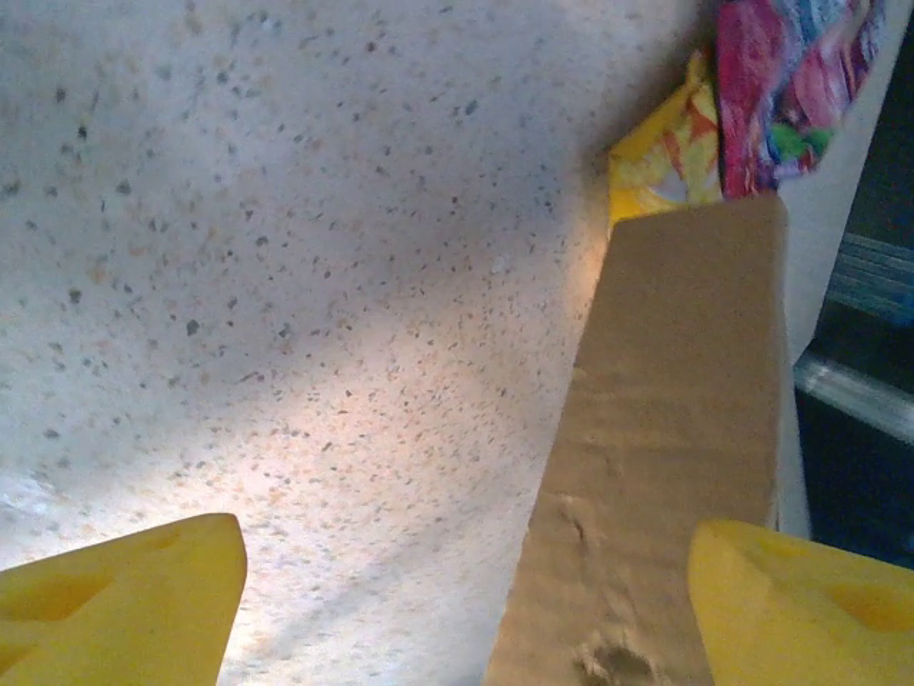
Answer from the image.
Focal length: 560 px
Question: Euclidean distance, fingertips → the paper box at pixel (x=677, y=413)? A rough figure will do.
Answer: I estimate 7 cm.

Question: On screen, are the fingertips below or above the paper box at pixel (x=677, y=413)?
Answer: In the photo, the fingertips are below the paper box at pixel (x=677, y=413).

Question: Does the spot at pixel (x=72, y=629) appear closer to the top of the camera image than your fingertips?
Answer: No.

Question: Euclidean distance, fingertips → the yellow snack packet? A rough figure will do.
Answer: I estimate 19 cm.

